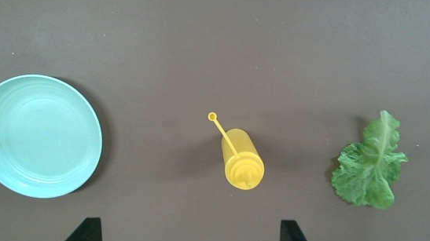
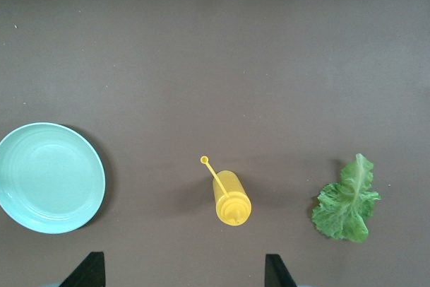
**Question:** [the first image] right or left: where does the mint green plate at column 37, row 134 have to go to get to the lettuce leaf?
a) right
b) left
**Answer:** a

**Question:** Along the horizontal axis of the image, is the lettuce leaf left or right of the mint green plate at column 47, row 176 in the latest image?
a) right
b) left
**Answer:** a

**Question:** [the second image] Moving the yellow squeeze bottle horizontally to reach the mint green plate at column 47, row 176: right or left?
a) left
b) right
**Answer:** a

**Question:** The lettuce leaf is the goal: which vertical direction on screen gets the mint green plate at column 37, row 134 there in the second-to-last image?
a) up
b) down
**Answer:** b

